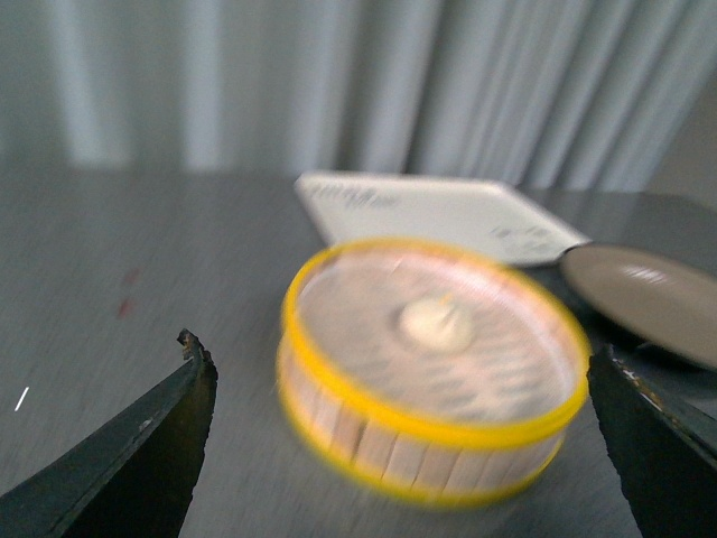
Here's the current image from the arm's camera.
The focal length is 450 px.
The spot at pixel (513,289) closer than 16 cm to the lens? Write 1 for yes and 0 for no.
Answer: 0
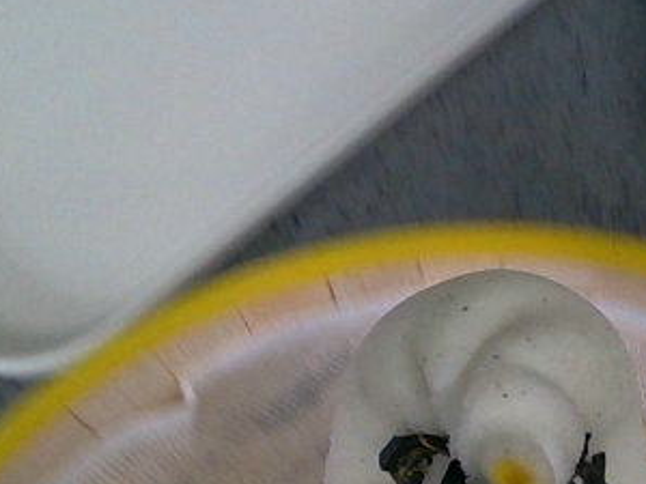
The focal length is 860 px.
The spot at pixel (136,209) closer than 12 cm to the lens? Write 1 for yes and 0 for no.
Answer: 0
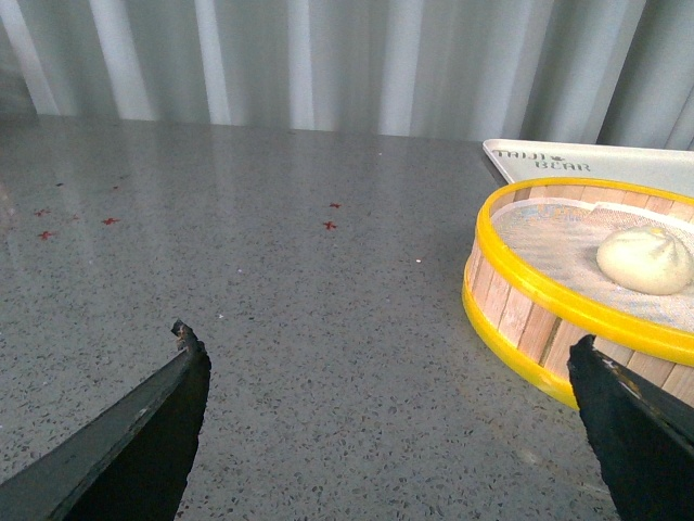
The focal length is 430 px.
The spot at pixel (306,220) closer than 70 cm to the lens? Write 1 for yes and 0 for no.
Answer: 1
